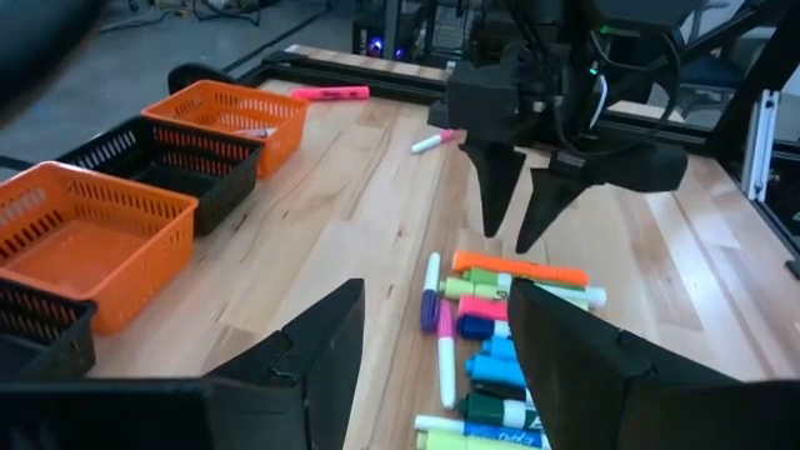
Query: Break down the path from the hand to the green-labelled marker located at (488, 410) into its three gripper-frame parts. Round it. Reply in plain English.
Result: 4 cm right, 14 cm down and 11 cm forward.
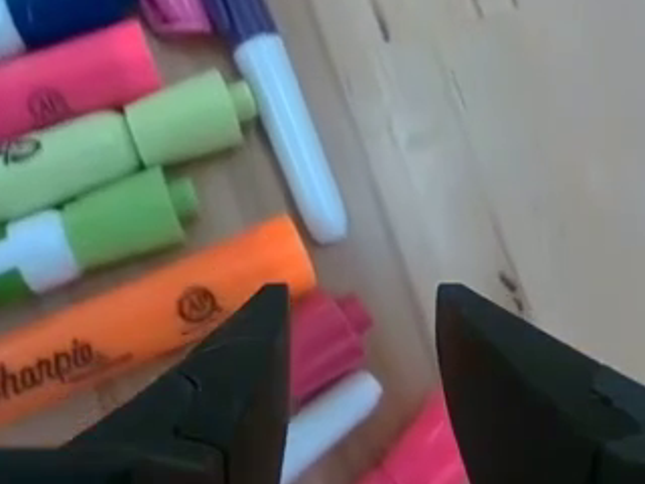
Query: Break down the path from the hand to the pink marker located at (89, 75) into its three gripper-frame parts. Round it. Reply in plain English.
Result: 6 cm left, 3 cm up and 5 cm forward.
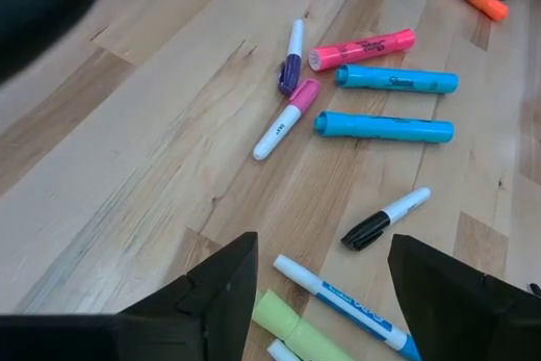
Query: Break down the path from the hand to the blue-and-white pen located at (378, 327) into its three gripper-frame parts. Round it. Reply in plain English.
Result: 4 cm right, 9 cm down and 6 cm forward.
